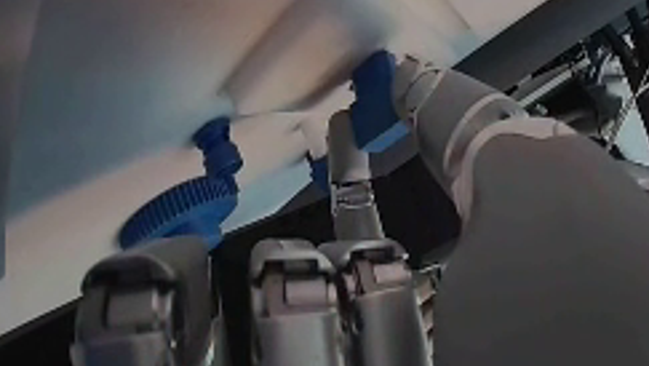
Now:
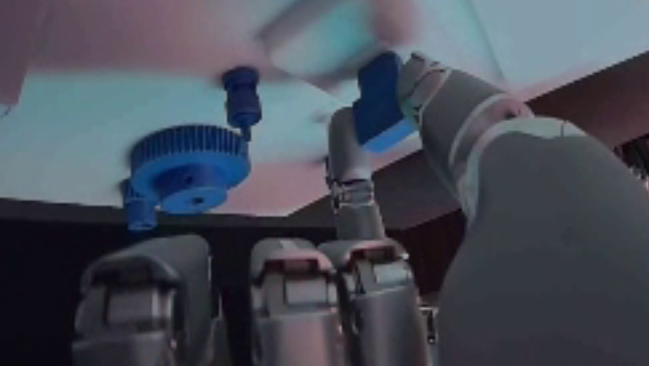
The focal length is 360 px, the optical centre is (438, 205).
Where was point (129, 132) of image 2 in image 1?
[114, 220]
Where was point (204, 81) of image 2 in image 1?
[177, 149]
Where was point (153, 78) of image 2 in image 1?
[126, 168]
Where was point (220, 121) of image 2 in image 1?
[202, 174]
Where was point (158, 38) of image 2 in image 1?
[122, 136]
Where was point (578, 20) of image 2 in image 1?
out of view
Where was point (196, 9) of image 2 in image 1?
[153, 95]
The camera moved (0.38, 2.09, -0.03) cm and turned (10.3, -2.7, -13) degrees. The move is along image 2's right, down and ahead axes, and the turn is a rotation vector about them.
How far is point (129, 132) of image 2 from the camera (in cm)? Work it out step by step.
Match in image 1: (114, 220)
Lens distortion: too large to triangulate
Depth ≈ 12.0 cm
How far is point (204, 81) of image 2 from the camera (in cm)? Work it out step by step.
Match in image 1: (177, 149)
Lens distortion: too large to triangulate
Depth ≈ 11.8 cm
